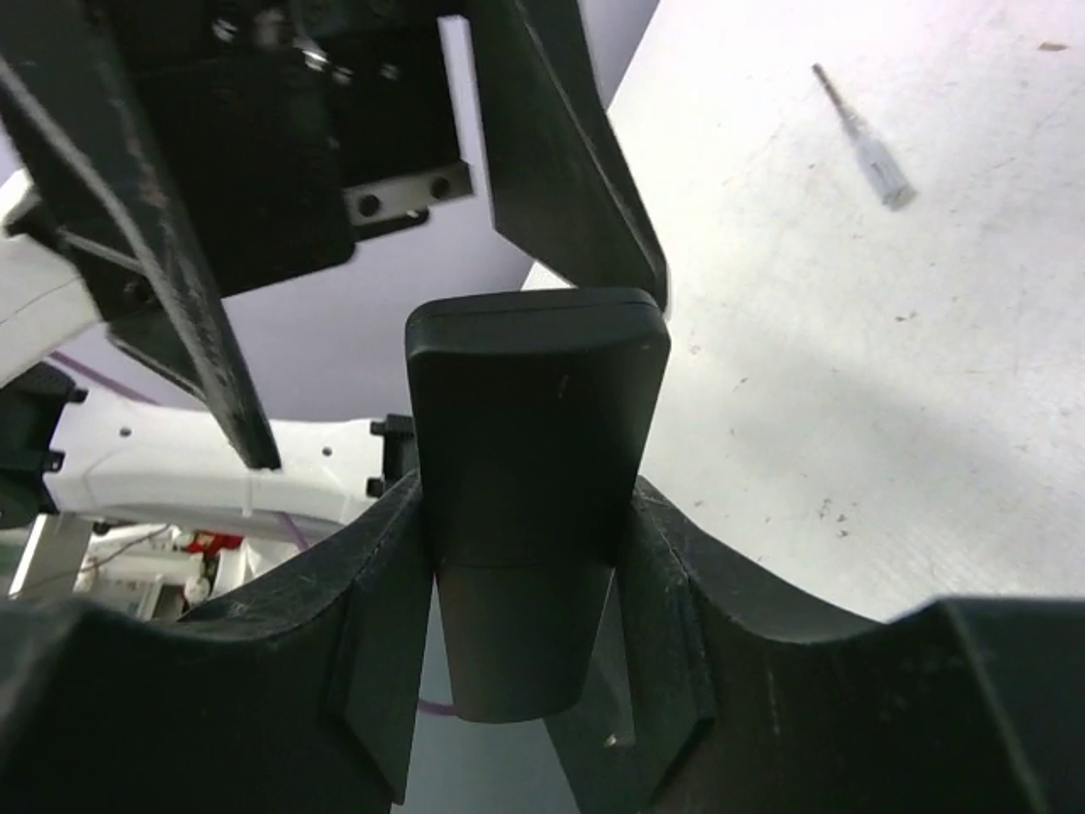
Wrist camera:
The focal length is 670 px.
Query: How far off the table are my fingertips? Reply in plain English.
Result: The drop is 219 mm.
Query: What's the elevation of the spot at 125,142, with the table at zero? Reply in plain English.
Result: It's 308 mm up.
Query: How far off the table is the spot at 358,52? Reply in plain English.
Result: Its height is 274 mm.
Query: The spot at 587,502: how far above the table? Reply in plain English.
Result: It's 226 mm up.
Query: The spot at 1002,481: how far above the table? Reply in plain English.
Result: Its height is 0 mm.
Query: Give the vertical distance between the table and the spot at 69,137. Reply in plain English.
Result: Its height is 315 mm.
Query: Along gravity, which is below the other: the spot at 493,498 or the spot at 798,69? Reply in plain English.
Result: The spot at 798,69 is lower.
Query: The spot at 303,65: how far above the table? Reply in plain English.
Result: It's 285 mm up.
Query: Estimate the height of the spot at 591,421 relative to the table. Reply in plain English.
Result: Its height is 237 mm.
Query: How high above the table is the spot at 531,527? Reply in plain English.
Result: It's 231 mm up.
